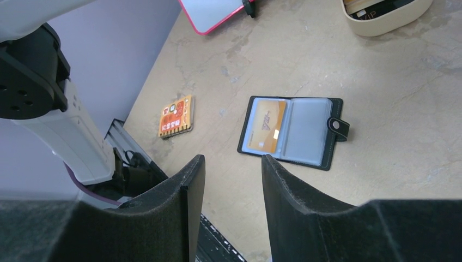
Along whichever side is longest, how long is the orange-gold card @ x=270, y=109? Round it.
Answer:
3 inches
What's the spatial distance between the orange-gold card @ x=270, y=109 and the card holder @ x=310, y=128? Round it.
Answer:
3 inches
